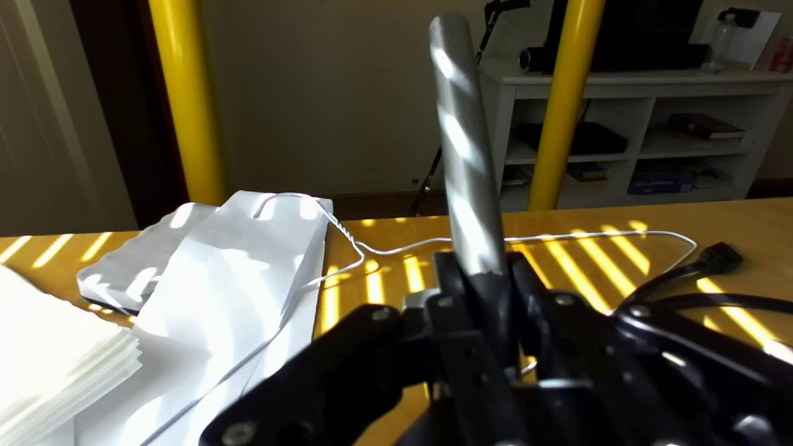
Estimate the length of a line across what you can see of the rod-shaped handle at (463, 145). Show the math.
True size: about 1.6 cm
Opposite edges: (442, 148), (488, 142)
Size in the image = sqrt((488 - 442)^2 + (148 - 142)^2) = 46 px
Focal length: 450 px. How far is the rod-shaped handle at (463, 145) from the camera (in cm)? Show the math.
Distance from the camera = focal length * true size / size in the image = 450 * 1.6 / 46 = 15.7 cm
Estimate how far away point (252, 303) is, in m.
0.270
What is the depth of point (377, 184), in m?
2.089
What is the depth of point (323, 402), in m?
0.092
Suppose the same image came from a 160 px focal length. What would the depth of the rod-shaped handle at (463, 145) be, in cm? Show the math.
Distance from the camera = focal length * true size / size in the image = 160 * 1.6 / 46 = 5.6 cm
